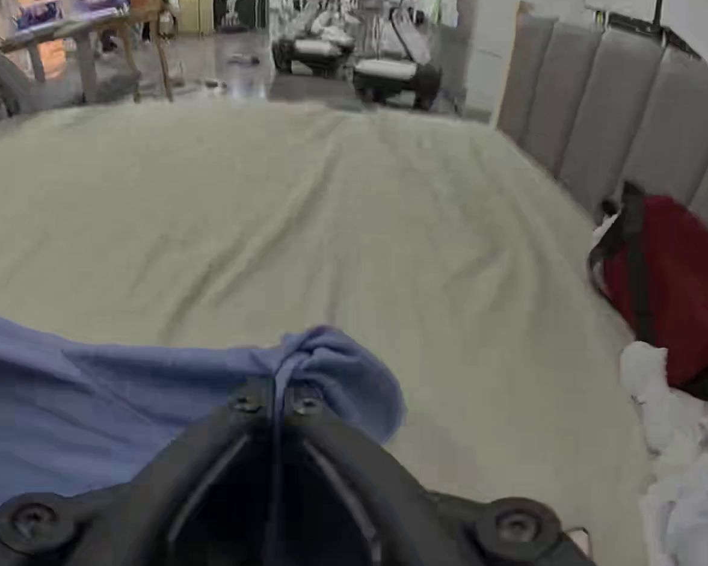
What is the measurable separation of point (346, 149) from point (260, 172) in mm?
189

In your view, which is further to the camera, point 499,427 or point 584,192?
point 584,192

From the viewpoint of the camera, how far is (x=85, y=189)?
41.1 cm

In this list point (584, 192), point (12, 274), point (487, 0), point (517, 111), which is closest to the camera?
point (12, 274)

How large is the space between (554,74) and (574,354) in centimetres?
62.6

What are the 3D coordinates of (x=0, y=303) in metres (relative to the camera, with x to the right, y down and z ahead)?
(-0.386, 0.042, 0.239)

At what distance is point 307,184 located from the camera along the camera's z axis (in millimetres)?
500

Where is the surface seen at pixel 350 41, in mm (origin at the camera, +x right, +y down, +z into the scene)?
(68, -2522, 3027)

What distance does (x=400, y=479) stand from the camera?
72mm

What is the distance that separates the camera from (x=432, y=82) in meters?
2.361

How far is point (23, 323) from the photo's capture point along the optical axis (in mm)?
237

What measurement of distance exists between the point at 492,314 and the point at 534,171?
48.2 cm

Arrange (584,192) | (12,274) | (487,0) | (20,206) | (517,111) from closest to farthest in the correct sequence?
(12,274) → (20,206) → (584,192) → (517,111) → (487,0)

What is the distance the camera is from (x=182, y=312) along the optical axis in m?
0.302

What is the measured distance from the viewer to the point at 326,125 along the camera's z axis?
0.704 m

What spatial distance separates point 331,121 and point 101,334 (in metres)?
0.660

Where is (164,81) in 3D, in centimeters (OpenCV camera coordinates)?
(-124.1, -135.1, 177.3)

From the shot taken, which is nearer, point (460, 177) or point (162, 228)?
point (162, 228)

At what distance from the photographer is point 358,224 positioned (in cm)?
44.8

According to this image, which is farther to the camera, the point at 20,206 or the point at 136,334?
the point at 20,206

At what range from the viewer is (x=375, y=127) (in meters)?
0.734

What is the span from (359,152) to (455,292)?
13.99 inches

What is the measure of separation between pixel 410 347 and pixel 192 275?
0.236 metres
